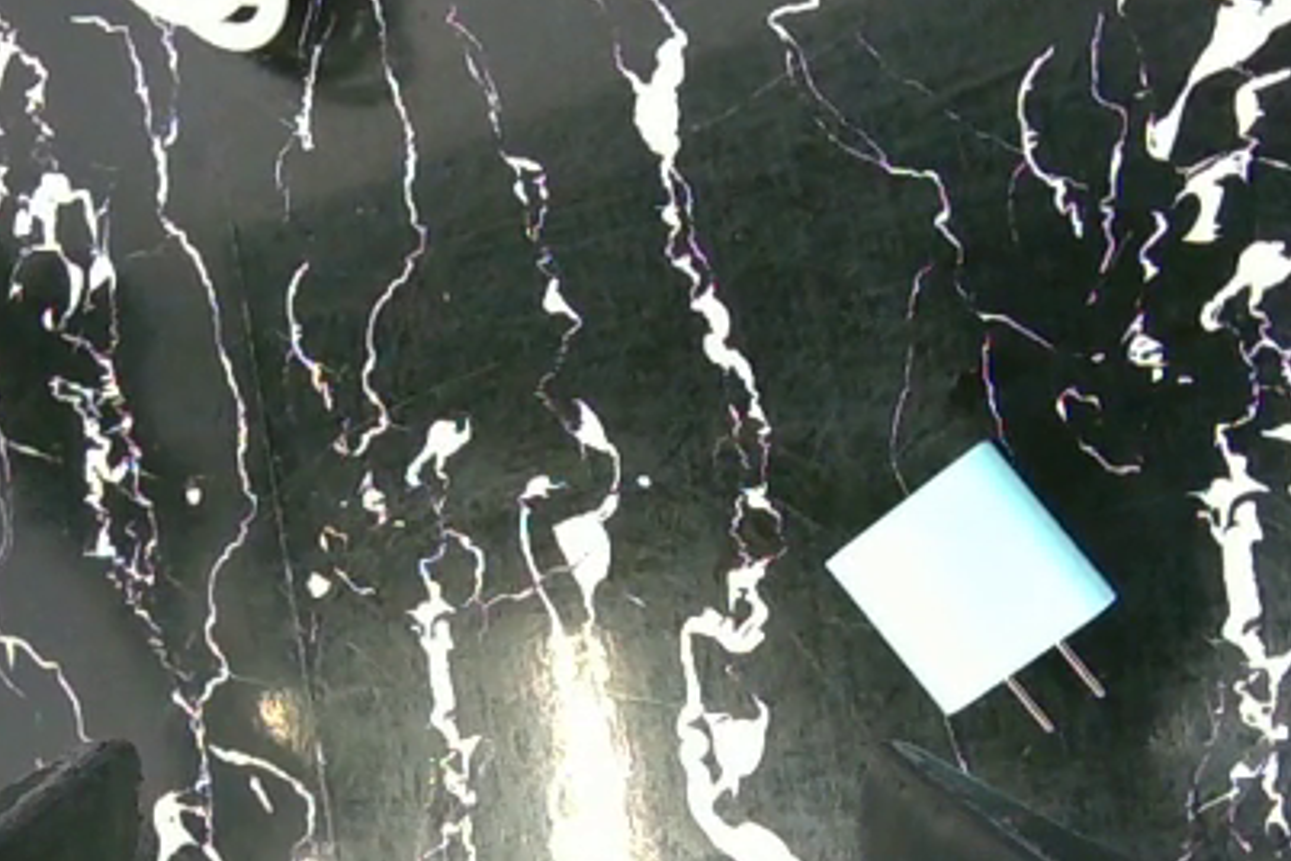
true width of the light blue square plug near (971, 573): 1.6 inches
